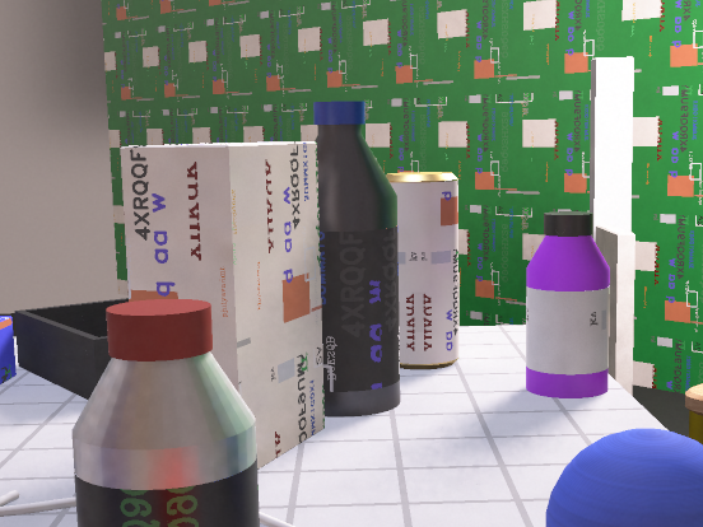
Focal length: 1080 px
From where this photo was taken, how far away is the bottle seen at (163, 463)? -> The photo places the bottle seen at (163, 463) at a depth of 296 mm.
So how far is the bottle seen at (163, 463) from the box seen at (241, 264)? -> The real-world distance between the bottle seen at (163, 463) and the box seen at (241, 264) is approximately 221 mm.
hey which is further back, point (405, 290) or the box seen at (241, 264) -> In this photo, of point (405, 290) and the box seen at (241, 264), the more distant one is point (405, 290).
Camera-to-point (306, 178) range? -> The range from the camera to point (306, 178) is 571 mm.
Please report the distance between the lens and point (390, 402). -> In camera coordinates, point (390, 402) has a depth of 638 mm.
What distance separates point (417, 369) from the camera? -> The camera sees point (417, 369) at a depth of 745 mm.
